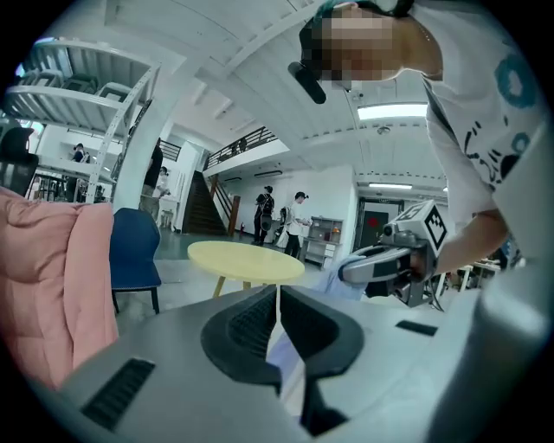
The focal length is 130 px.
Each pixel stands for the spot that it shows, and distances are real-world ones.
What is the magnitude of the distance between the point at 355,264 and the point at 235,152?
568.3cm

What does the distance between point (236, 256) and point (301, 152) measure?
3001 mm

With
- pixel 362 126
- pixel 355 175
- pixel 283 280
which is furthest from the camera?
pixel 355 175

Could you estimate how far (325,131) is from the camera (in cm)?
224.6

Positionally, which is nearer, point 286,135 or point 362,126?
point 362,126

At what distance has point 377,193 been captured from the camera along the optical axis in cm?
393.1

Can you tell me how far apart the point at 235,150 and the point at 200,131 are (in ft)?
9.665

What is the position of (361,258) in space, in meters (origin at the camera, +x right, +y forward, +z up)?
(0.115, 0.157, -0.049)

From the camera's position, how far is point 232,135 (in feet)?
21.351

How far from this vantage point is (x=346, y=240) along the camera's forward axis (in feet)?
10.979

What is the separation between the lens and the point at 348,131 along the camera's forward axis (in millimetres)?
2009

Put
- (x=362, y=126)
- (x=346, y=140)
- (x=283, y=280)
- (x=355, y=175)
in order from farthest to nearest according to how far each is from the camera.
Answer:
1. (x=355, y=175)
2. (x=346, y=140)
3. (x=362, y=126)
4. (x=283, y=280)

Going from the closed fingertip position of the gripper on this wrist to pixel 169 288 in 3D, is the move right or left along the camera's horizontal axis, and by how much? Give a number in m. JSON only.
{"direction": "left", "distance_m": 1.181}

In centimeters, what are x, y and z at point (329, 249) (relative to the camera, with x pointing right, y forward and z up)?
(123.3, 292.4, -64.3)

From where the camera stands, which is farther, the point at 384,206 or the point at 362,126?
the point at 384,206

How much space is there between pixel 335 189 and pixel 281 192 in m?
1.738

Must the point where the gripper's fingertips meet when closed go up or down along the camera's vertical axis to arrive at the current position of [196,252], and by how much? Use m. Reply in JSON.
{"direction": "down", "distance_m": 0.076}

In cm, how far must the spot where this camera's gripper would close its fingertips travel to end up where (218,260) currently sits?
47.1

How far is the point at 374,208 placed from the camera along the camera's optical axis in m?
5.437

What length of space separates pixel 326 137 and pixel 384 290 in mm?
2946

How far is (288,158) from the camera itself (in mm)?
3517

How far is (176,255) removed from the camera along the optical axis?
1.369m

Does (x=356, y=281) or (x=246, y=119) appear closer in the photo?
(x=356, y=281)

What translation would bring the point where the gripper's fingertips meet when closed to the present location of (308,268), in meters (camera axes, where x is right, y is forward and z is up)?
(0.747, 2.873, -1.056)

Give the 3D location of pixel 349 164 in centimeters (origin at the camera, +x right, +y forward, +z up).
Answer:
(197.9, 314.9, 158.2)

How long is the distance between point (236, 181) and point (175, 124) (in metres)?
4.472

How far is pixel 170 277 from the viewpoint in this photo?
3.886 feet
